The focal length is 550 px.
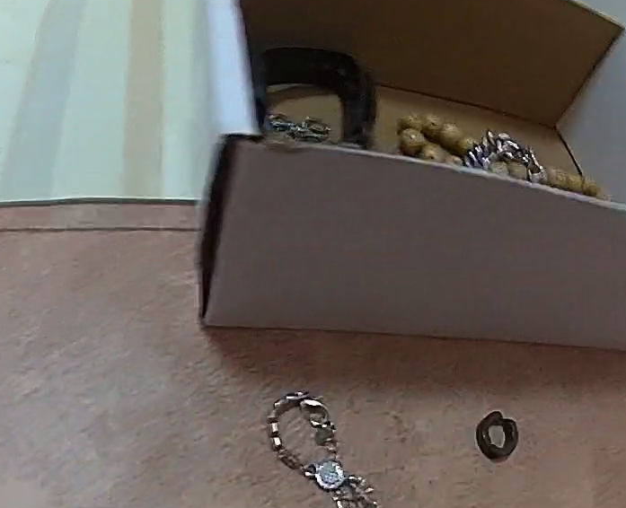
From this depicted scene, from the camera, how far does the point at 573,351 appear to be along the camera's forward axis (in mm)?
179

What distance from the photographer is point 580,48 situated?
0.697ft

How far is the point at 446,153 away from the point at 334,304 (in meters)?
0.102

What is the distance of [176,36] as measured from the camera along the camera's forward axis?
219 millimetres

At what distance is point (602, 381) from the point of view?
17.6 cm

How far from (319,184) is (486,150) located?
0.124 meters

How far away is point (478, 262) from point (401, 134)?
9.3 cm

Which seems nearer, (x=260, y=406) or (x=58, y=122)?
(x=260, y=406)

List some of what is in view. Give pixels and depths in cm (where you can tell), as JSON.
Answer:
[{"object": "white cardboard box", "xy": [435, 253], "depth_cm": 12.3}, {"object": "black ring", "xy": [496, 433]}, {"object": "silver chain bracelet", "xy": [332, 477]}]

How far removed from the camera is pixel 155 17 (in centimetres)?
22.5

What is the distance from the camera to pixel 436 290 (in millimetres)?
138

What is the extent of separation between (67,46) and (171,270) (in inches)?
4.76

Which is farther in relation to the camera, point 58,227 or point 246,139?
point 58,227

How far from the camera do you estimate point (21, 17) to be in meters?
0.211

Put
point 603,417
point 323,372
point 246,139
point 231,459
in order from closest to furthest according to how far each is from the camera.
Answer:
point 246,139 → point 231,459 → point 323,372 → point 603,417

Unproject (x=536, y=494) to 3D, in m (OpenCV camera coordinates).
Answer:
(0.071, 0.065, 0.145)

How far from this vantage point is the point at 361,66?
0.652 feet

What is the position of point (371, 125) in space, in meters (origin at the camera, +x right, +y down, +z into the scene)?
(0.022, -0.046, 0.192)
